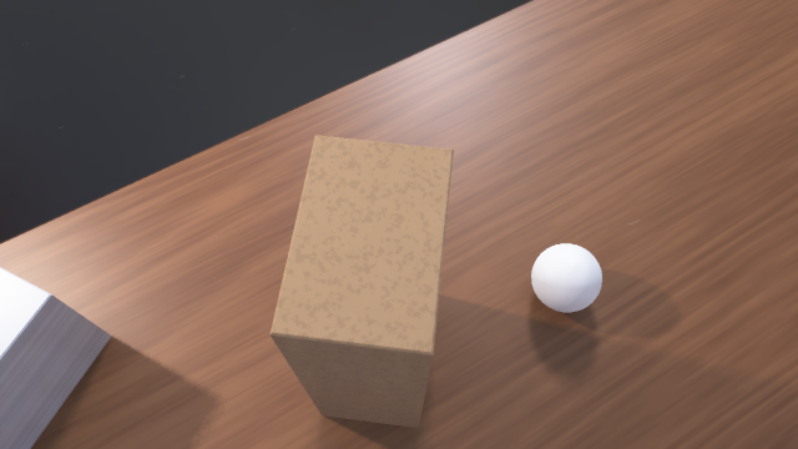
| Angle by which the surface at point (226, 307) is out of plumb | 90° |
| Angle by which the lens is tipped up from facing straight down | 27° |
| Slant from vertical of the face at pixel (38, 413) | 0° |
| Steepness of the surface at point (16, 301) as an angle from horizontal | 0° |
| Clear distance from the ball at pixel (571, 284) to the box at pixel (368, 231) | 6.1 centimetres |
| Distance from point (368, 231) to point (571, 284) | 17.4 centimetres |
